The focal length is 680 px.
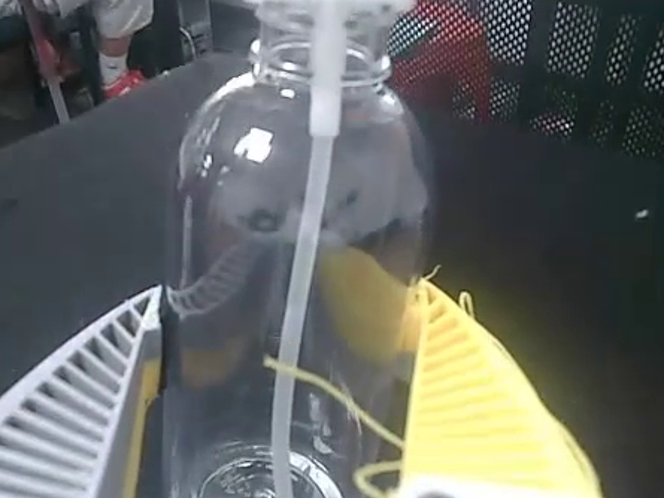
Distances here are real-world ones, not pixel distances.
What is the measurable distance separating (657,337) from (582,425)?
6.2 cm

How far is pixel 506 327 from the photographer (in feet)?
1.015

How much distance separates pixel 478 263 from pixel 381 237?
24.8cm

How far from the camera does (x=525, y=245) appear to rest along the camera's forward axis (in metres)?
0.356

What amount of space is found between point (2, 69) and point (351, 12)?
6.483 ft

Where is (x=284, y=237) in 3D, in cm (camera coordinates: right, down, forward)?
(-0.7, -0.2, 10.2)

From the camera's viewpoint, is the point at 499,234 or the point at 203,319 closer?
the point at 203,319

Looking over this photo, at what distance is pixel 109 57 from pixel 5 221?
132.4 centimetres

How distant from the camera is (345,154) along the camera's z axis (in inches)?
3.94

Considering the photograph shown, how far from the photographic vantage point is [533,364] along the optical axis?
0.958 feet

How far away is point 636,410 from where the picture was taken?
0.274 m

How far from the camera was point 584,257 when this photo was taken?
0.347 m

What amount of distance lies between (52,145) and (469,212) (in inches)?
11.43

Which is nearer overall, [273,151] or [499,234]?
[273,151]

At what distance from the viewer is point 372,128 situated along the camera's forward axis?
0.101m

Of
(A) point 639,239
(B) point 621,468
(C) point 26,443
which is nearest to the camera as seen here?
(C) point 26,443

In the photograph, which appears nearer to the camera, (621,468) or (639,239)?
(621,468)

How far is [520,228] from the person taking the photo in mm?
367

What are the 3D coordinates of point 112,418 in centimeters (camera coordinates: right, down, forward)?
(-3.1, 2.4, 9.6)

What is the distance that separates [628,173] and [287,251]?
1.173 ft

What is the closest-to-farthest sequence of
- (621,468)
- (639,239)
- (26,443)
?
(26,443) < (621,468) < (639,239)

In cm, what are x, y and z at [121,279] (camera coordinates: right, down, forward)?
(-10.7, 1.6, 33.9)

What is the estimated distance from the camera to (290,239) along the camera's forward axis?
0.333ft
